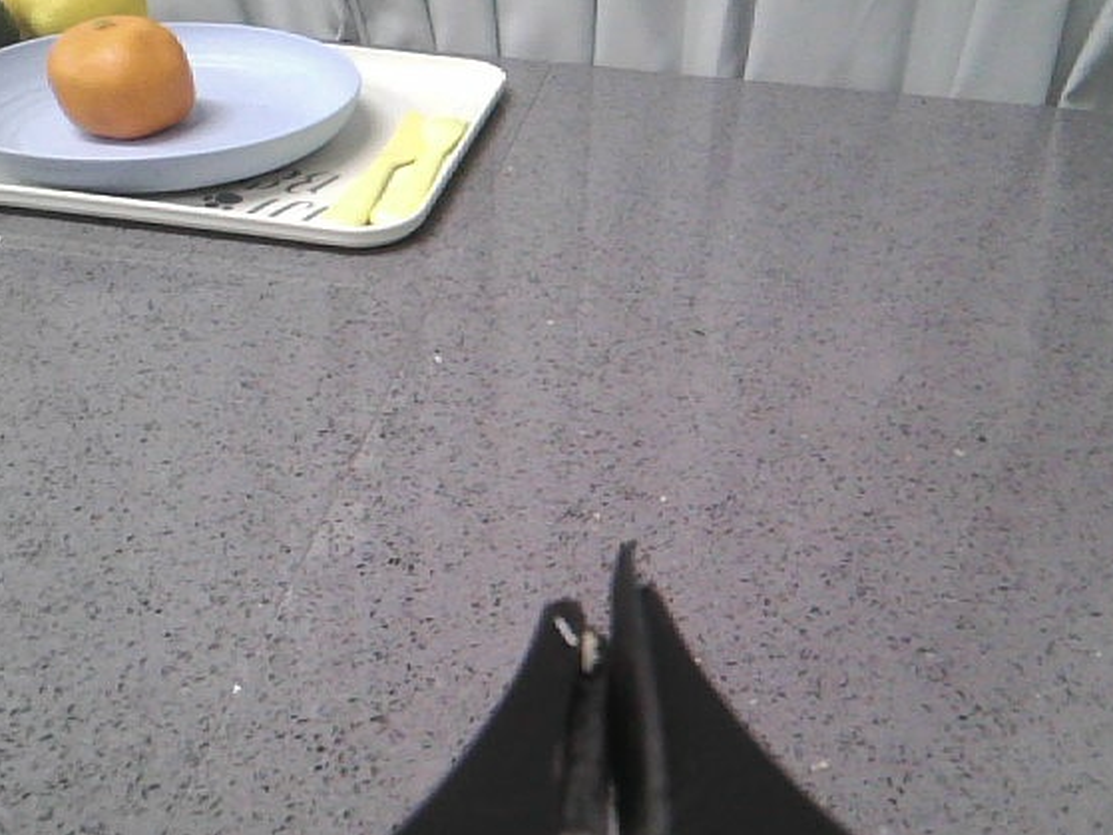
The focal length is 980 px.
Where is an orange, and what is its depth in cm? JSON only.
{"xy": [122, 78], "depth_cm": 52.0}
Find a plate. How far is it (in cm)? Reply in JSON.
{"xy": [277, 92], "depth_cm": 64.5}
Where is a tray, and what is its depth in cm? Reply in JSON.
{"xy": [281, 206], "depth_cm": 51.1}
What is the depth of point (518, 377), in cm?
40.6
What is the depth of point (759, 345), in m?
0.437
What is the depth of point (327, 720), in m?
0.271
